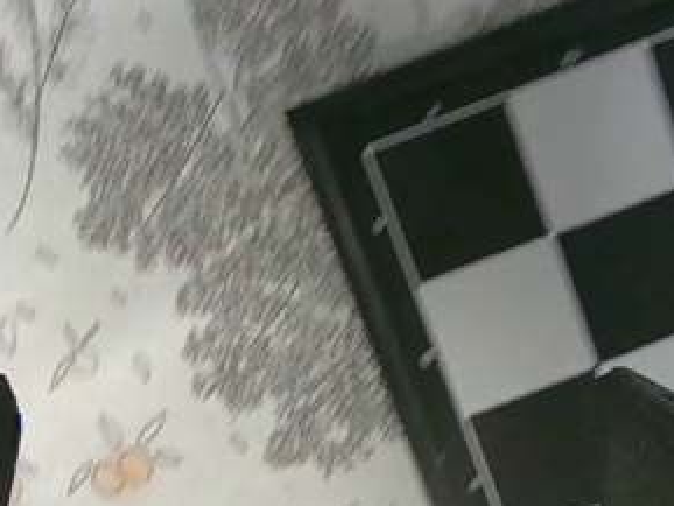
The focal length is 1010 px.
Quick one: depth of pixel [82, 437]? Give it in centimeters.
26.6 cm

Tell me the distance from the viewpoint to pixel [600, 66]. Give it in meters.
0.243 m

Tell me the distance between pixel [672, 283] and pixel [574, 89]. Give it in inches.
2.1 in

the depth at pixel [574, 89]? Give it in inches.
9.6 in

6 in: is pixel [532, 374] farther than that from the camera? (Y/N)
Y

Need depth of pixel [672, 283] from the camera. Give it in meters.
0.253 m

